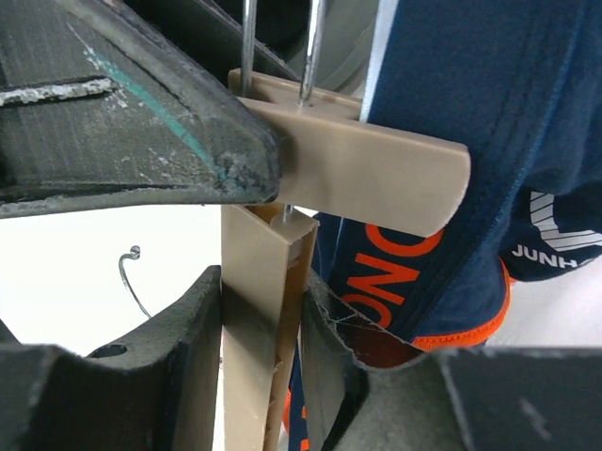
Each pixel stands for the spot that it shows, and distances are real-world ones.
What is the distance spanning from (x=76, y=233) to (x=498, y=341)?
322 millimetres

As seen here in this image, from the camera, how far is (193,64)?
2.83 inches

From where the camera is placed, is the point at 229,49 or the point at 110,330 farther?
the point at 110,330

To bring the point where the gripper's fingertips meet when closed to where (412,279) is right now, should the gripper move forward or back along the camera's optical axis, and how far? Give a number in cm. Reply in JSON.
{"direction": "back", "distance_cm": 3.7}

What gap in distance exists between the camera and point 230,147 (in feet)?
0.24

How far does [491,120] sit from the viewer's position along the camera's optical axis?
8.6cm

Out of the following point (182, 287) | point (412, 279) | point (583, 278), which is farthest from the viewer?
point (182, 287)

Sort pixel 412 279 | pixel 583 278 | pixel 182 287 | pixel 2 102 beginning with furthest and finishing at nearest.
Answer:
1. pixel 182 287
2. pixel 583 278
3. pixel 412 279
4. pixel 2 102

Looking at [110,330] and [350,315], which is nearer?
[350,315]

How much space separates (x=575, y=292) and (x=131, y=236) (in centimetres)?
29.5

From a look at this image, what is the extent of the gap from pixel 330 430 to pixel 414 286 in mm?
58

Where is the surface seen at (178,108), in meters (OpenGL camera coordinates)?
(-0.022, 0.021, -0.072)

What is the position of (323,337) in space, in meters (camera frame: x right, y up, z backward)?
(0.004, -0.023, -0.085)

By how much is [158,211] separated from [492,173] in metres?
0.27

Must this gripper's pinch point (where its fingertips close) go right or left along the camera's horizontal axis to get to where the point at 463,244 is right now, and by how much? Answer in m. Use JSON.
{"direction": "right", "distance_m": 0.054}

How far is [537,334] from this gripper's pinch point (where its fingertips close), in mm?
169

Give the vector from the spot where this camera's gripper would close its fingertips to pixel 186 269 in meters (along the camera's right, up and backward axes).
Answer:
(-0.070, -0.015, -0.149)

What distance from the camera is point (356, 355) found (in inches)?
2.77

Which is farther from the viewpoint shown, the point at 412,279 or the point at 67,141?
the point at 412,279

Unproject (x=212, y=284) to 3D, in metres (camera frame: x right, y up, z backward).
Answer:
(-0.026, -0.017, -0.118)

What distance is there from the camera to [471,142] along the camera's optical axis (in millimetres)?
88

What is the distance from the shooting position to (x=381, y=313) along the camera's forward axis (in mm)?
121

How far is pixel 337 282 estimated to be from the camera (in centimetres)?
11.9

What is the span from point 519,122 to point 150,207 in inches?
10.97

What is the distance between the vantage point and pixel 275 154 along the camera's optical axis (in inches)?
2.87

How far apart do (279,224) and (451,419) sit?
0.07 metres

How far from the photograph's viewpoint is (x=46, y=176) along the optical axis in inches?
3.38
